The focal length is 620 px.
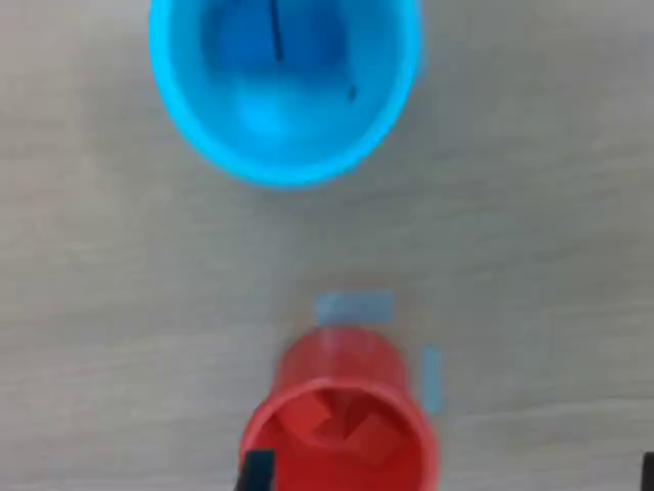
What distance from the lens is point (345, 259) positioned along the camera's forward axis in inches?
13.17

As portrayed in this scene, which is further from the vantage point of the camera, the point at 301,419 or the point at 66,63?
the point at 301,419

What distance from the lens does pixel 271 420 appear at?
1.059 ft

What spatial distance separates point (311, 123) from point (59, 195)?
137mm

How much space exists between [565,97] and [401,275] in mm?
119

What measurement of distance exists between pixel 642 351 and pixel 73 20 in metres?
0.339

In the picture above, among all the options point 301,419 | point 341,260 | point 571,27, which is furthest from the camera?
point 301,419

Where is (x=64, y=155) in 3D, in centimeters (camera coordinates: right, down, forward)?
(-13.3, -4.7, 32.1)

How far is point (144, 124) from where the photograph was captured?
314mm

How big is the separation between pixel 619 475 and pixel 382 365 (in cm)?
18.3

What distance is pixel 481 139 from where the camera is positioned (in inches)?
12.23

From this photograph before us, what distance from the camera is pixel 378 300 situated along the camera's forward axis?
0.342m

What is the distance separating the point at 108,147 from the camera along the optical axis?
31.9cm

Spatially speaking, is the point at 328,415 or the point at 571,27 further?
the point at 328,415

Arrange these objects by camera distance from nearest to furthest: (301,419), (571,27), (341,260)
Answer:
(571,27), (341,260), (301,419)

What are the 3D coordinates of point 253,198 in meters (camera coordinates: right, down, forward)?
(-0.038, -0.025, 0.325)

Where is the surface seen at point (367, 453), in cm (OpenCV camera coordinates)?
(2.3, 11.6, 35.4)

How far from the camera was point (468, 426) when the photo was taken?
368mm

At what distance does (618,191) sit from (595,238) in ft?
0.086

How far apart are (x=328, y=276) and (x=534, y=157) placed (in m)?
0.122

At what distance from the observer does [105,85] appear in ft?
1.010

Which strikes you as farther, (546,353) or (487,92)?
(546,353)

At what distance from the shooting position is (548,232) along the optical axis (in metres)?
0.326
